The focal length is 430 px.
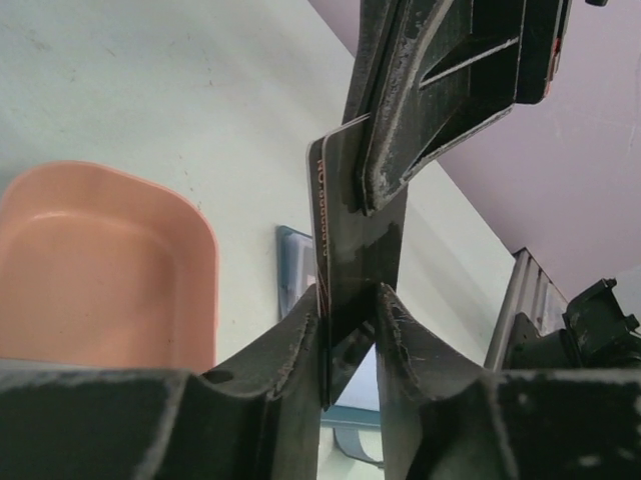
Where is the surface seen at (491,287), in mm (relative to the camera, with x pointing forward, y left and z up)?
(569, -233, -65)

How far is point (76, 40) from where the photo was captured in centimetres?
33.7

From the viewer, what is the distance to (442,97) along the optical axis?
13.3 cm

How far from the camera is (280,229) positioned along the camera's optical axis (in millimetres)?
361

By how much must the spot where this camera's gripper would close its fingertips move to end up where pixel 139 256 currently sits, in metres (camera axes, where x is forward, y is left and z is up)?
(0.118, 0.118, 0.008)

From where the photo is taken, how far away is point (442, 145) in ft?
0.440

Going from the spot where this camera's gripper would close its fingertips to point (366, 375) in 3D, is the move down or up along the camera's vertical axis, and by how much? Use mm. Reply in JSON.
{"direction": "down", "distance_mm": 84}

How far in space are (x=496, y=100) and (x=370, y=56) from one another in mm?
61

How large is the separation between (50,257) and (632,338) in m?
0.468

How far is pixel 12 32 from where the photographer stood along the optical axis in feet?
0.997

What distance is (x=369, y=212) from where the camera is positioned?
119 millimetres

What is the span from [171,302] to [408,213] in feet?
1.120

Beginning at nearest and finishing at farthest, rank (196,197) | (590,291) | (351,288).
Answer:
1. (351,288)
2. (196,197)
3. (590,291)

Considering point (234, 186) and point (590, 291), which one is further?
point (590, 291)

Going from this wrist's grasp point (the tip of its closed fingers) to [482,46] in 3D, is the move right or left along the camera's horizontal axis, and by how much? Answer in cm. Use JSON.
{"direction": "right", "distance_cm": 4.2}

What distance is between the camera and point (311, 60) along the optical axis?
0.595 m

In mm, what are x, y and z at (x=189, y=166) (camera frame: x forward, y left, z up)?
(340, 100, 57)

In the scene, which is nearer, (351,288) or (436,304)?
(351,288)

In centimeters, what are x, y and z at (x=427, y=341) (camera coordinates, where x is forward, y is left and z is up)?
(9.1, -2.3, -2.2)

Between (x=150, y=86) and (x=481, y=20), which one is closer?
(x=481, y=20)

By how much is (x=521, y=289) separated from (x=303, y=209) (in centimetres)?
40.7

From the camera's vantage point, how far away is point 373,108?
0.368 feet

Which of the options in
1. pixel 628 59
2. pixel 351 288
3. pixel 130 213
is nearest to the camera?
pixel 351 288

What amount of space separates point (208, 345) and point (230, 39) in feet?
1.253

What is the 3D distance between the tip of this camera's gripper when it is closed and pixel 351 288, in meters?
0.022

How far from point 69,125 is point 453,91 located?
0.844ft

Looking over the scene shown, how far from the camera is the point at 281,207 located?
383 millimetres
